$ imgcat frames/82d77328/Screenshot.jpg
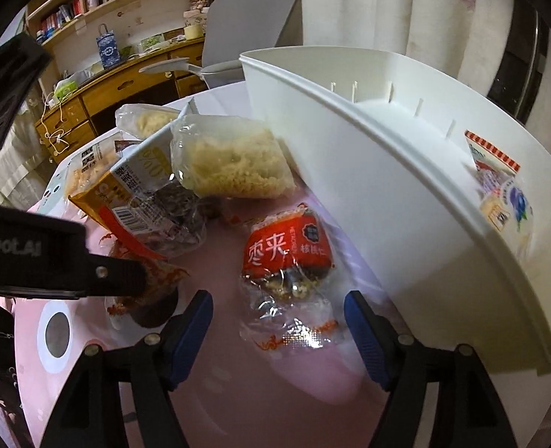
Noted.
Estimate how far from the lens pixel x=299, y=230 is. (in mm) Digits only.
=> 117
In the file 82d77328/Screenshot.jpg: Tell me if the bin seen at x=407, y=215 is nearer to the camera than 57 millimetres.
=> No.
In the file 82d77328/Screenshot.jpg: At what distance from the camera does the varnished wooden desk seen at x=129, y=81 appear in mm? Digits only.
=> 772
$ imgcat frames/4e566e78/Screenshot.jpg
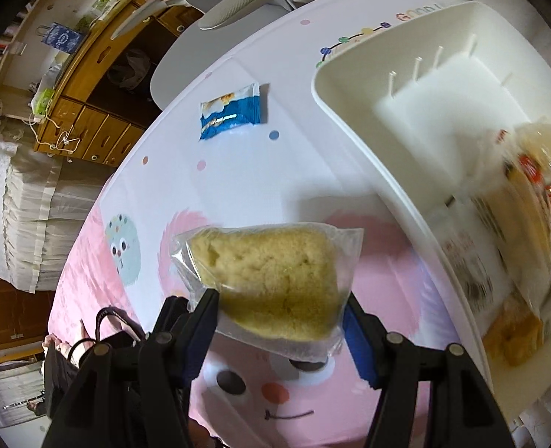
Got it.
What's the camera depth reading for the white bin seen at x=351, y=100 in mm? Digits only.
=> 158
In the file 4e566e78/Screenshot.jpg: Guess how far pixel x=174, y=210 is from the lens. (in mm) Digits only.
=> 259
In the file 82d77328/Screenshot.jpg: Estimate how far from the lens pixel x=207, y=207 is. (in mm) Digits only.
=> 151
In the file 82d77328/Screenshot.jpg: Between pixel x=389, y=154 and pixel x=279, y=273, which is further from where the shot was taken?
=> pixel x=279, y=273
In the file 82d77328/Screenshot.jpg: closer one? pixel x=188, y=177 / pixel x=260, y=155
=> pixel x=188, y=177
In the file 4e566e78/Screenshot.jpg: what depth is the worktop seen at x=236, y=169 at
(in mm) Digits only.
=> 231
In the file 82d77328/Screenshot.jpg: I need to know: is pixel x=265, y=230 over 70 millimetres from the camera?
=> Yes.
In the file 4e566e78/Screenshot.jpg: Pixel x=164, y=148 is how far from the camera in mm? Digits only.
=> 272
